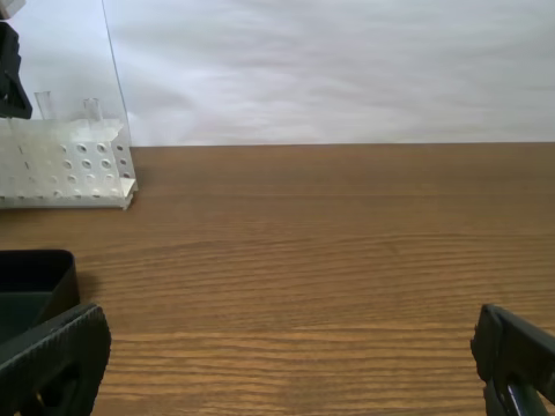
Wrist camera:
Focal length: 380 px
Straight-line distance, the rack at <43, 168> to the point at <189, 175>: 6.8 inches.
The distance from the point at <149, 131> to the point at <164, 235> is 10.2 inches.
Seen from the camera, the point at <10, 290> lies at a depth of 13.2 inches.
